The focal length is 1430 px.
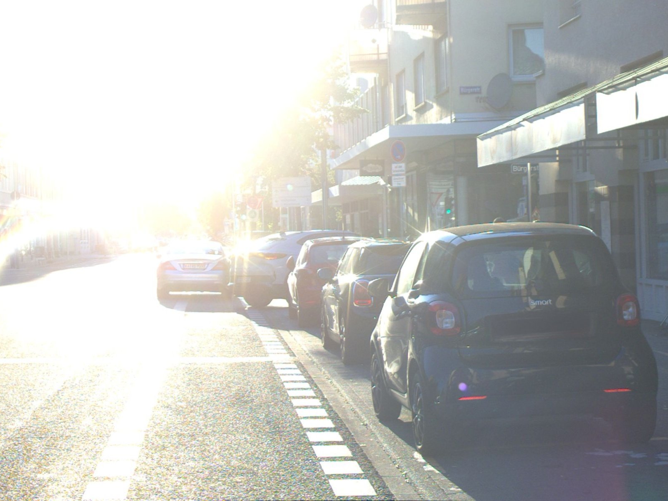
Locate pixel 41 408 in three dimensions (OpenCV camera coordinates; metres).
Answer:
(-2.58, 1.38, 12.64)

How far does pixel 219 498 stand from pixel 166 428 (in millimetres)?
3154

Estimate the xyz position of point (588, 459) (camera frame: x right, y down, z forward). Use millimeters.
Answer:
(1694, 1387, 9527)

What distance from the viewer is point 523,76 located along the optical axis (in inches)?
1395

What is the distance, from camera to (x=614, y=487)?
8.54m

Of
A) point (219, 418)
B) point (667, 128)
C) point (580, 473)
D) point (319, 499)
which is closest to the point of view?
point (319, 499)

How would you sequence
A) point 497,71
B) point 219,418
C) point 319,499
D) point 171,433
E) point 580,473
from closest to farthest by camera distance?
1. point 319,499
2. point 580,473
3. point 171,433
4. point 219,418
5. point 497,71

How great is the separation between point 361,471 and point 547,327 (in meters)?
1.56

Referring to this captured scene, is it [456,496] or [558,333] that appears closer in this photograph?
[456,496]

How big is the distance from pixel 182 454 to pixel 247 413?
7.32 feet

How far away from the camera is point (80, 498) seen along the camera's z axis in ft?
27.9

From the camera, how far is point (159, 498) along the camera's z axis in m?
8.42

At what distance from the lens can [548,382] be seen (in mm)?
9424

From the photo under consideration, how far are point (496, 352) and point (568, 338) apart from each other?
51 cm

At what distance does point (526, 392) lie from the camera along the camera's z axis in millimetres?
9409

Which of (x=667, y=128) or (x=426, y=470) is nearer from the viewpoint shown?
(x=426, y=470)

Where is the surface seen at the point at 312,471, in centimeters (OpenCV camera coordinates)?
(-14, 145, 944)

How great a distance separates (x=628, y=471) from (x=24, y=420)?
525 cm

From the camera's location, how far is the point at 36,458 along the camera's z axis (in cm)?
990

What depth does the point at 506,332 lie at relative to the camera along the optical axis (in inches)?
372

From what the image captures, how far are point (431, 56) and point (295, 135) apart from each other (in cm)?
673

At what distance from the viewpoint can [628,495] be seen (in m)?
8.25

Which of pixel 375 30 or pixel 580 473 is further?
pixel 375 30
